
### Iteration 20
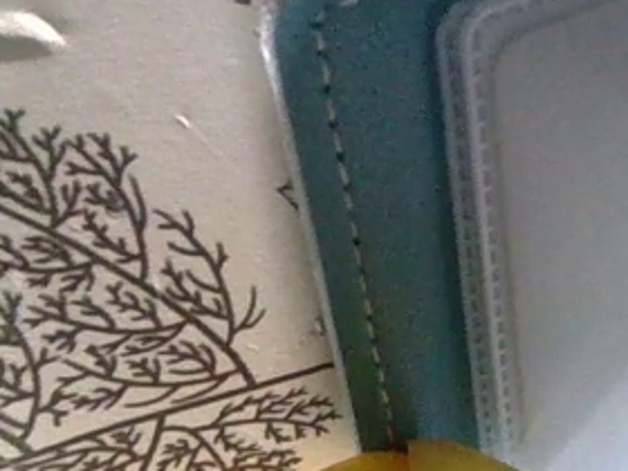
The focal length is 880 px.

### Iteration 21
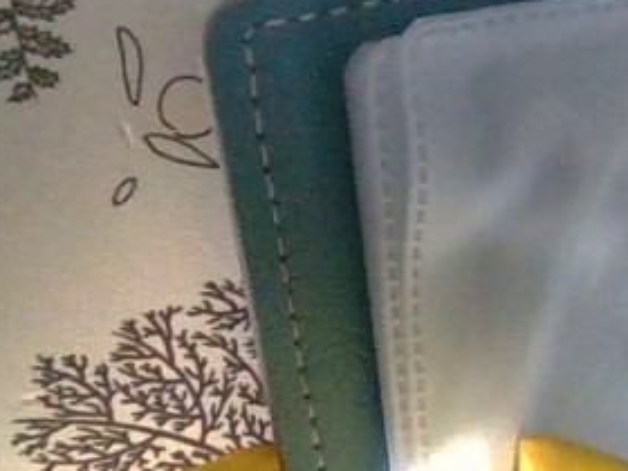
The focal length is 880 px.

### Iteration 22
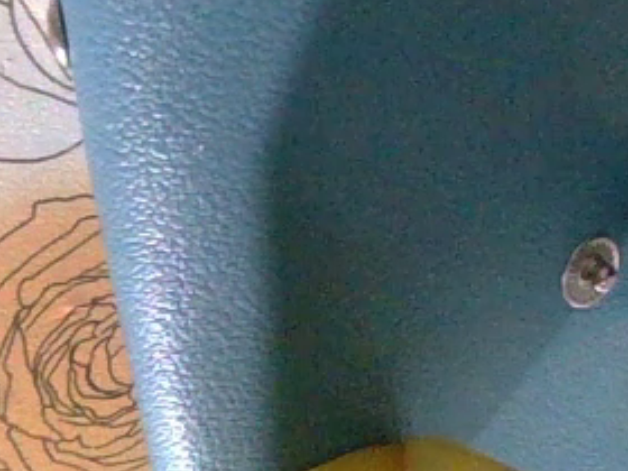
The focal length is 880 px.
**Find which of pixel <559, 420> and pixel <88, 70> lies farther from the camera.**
pixel <559, 420>

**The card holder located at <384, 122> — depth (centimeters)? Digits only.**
8.0

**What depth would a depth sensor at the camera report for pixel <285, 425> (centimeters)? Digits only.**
8.7

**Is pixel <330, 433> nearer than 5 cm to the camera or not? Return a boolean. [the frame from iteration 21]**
false

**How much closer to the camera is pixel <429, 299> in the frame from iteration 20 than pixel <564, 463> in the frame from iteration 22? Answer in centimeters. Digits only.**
2.2

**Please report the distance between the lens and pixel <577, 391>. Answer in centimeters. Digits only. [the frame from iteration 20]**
9.8

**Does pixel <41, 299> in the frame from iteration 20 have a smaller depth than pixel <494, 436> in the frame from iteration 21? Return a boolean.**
true

